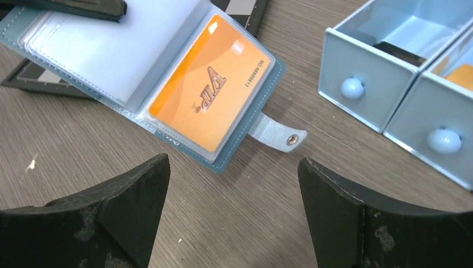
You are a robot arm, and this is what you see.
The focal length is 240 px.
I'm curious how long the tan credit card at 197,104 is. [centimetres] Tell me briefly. 8.5cm.
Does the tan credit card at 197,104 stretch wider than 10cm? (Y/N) N
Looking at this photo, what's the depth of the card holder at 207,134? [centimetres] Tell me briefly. I'd estimate 17.4cm.
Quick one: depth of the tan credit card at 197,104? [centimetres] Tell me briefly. That's 17.0cm.
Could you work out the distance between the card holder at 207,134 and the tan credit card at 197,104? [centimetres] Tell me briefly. My estimate is 2.2cm.
